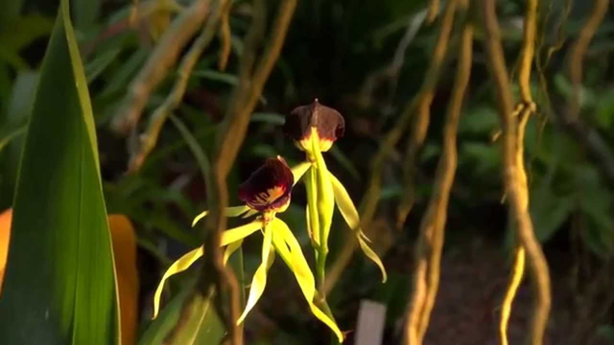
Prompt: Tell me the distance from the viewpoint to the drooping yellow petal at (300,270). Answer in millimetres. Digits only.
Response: 461

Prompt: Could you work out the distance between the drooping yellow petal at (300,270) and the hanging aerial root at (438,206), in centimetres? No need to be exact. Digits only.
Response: 7

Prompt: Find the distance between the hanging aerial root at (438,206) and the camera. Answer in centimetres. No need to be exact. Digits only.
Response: 42

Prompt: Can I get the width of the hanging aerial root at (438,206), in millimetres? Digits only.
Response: 6

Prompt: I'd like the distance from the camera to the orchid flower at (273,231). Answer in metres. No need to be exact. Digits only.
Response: 0.47

